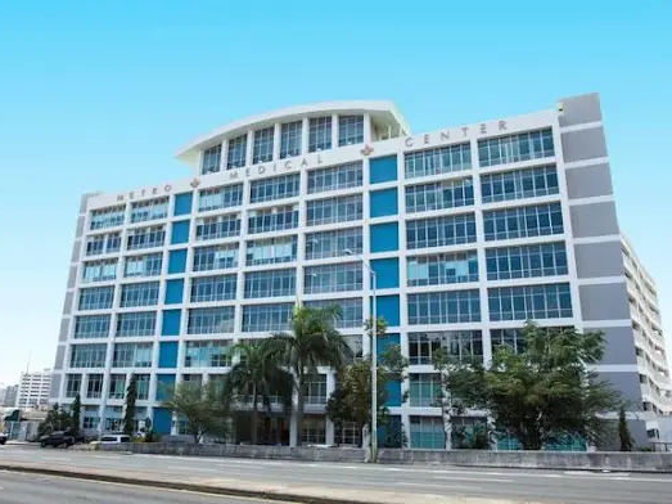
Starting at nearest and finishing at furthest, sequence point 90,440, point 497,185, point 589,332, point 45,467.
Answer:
1. point 45,467
2. point 589,332
3. point 497,185
4. point 90,440

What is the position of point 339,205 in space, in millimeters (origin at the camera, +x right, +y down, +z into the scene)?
(383, -4666, 54811)

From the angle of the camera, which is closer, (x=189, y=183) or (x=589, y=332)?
(x=589, y=332)

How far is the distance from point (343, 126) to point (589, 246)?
27.7 meters

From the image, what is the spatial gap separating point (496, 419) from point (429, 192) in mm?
23254

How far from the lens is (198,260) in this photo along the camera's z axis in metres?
61.4

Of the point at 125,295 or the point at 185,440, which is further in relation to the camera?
the point at 125,295

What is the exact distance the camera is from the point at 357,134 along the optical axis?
2284 inches

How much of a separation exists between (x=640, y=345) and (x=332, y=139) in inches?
1444

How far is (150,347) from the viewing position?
201ft

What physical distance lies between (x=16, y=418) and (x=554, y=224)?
73203 millimetres

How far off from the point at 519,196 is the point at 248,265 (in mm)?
27842

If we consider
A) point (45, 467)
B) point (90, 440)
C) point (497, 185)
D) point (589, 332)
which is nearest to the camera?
point (45, 467)

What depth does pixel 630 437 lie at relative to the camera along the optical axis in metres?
37.0

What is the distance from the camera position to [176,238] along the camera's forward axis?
6353cm

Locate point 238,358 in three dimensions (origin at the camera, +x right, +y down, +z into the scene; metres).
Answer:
(-9.52, 10.32, 53.78)

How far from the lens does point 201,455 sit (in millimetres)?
37315

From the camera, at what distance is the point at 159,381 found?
2318 inches

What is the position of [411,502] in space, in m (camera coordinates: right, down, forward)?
(1.52, 5.01, 11.06)

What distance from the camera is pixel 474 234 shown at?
47.6 m

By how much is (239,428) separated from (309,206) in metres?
22.5

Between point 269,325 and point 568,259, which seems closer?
point 568,259

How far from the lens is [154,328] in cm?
6132
